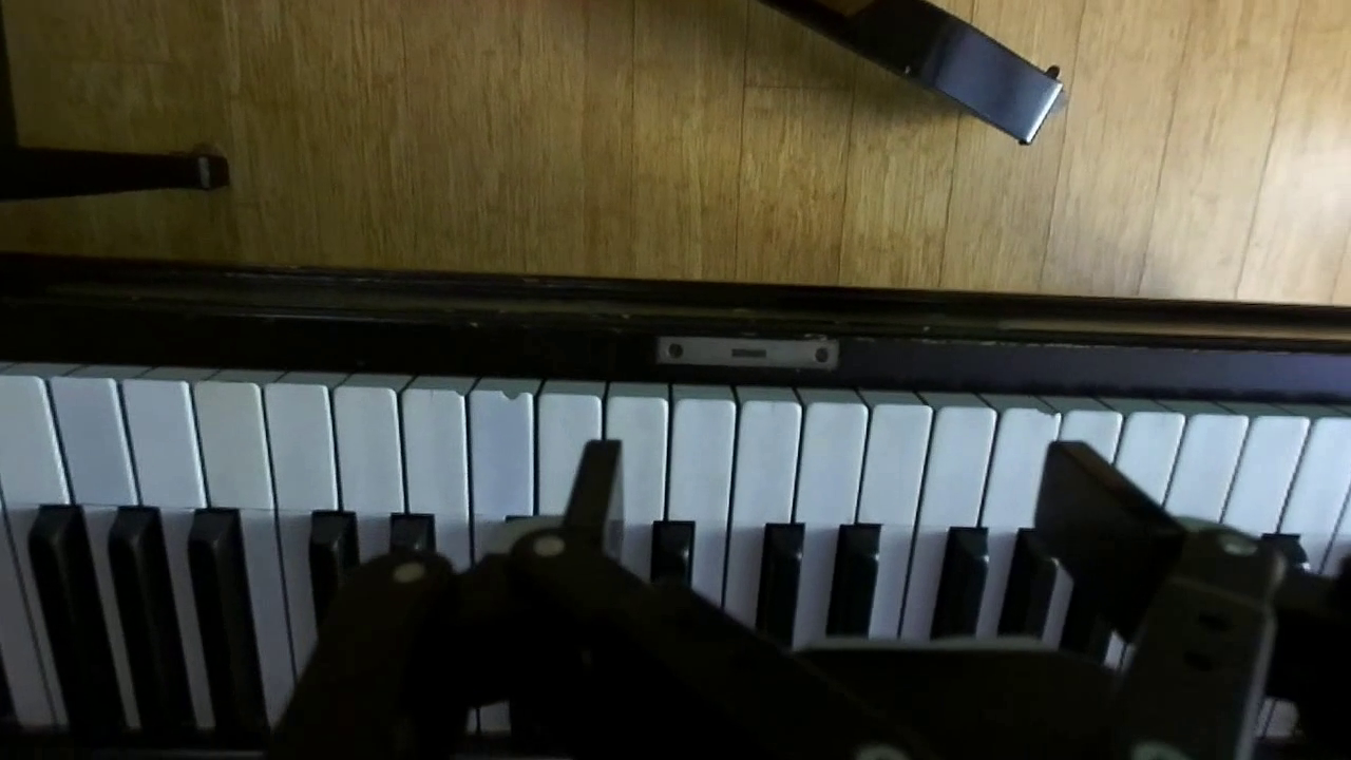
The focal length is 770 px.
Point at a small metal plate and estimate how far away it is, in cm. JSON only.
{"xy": [710, 352], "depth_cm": 28.5}
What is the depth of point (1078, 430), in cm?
27.7
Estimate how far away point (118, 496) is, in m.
0.272
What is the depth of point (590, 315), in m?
0.287
